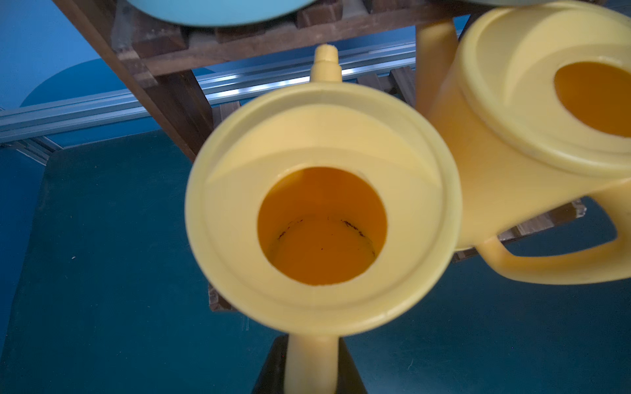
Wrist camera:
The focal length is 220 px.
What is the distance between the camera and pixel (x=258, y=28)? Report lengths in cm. Depth: 10.1 centimeters.
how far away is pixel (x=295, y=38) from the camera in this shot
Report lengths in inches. 4.1 inches.
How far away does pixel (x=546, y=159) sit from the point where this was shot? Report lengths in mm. The camera is 78 millimeters from pixel (x=546, y=159).
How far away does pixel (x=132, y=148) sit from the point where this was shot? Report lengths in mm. Pixel (x=132, y=148) sits about 409 millimeters away.
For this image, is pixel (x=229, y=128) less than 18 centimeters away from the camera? yes
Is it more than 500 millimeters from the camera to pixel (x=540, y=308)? no
